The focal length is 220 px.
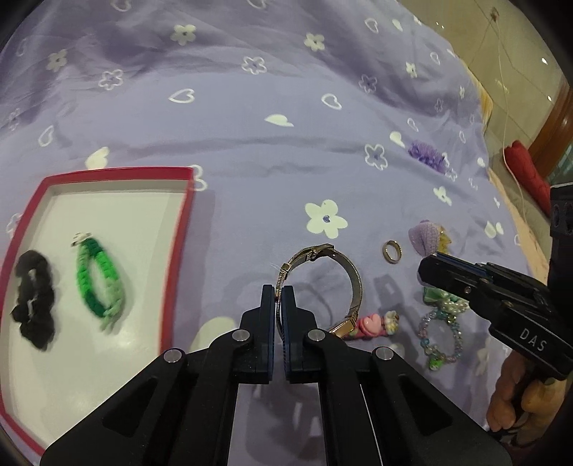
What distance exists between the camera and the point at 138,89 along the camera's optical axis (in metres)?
0.229

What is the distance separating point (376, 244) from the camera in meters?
0.204

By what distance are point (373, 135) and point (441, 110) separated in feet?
1.136

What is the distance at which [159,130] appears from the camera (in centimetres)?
22.2

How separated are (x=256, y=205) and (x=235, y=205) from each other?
0.019 metres

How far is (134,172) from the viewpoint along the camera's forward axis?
0.572ft

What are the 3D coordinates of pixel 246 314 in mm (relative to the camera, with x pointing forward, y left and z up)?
(96, 14, -36)

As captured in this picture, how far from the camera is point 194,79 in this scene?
0.260 meters

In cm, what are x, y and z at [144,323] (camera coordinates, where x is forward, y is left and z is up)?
(13.0, 9.5, -6.3)

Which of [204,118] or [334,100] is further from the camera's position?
[334,100]

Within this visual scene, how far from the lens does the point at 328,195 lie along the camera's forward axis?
0.727 feet

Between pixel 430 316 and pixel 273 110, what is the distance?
0.317 m

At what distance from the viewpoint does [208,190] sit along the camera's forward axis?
0.665 feet

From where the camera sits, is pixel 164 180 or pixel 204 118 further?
pixel 204 118

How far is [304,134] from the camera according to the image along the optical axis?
261 millimetres

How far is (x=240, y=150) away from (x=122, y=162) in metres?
0.144

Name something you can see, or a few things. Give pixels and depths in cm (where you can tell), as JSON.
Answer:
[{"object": "pink heart clip", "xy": [372, 324], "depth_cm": 14.8}, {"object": "green braided bracelet", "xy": [100, 283]}, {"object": "gold wristwatch", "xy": [335, 283], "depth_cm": 17.5}, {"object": "bead bracelet", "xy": [441, 339]}, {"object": "red-rimmed white tray", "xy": [161, 239], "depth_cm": 16.8}, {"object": "black scrunchie", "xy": [34, 299]}]

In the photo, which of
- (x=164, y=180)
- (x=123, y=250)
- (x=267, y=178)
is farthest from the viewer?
(x=267, y=178)
